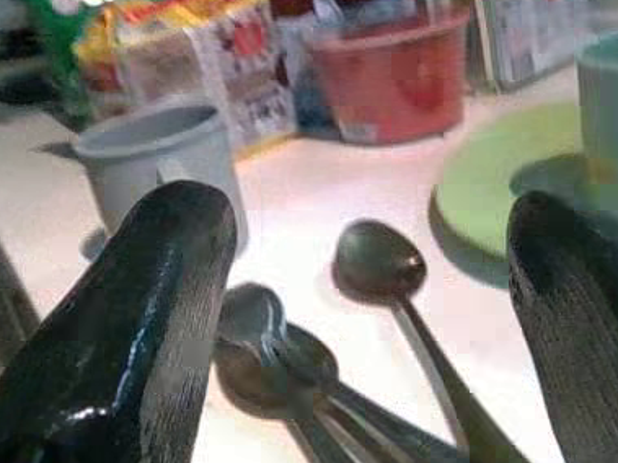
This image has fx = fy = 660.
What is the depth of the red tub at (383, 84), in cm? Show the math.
True size ≈ 10.5 cm
Endpoints: (326, 97), (463, 67)
Size in the image = √((463 - 326)² + (97 - 67)²) = 140 px
Distance = focal length × true size / size in the image = 660 × 10.5 / 140 = 49.5 cm
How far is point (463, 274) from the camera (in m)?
0.308
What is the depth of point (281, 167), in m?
0.501
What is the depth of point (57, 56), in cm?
54.5
